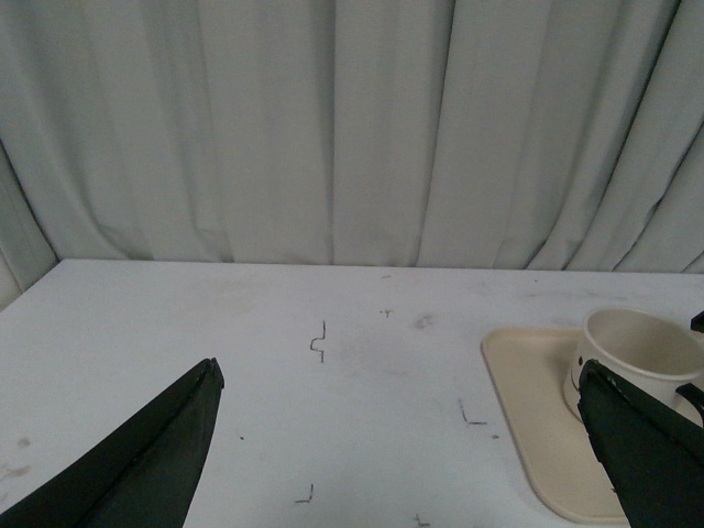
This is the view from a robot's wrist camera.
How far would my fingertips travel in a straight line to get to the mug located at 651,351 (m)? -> Approximately 0.404m.
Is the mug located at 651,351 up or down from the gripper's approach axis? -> Down.
